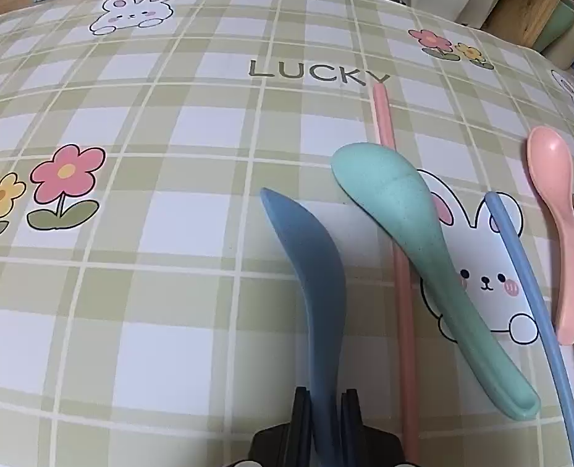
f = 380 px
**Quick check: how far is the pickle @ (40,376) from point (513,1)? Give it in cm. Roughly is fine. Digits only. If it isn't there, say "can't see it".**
can't see it

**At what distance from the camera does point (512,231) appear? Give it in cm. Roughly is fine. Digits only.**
17

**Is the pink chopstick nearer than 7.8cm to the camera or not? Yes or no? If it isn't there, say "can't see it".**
No

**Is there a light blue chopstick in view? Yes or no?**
Yes

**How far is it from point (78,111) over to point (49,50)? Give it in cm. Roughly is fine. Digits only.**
11

